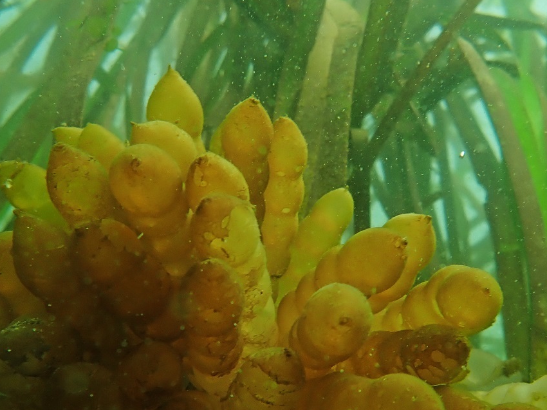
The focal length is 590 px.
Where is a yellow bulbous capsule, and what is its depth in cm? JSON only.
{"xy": [283, 192], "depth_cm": 23.3}
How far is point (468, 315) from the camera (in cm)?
20.6
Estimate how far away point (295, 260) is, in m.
0.253
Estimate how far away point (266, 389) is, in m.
0.174
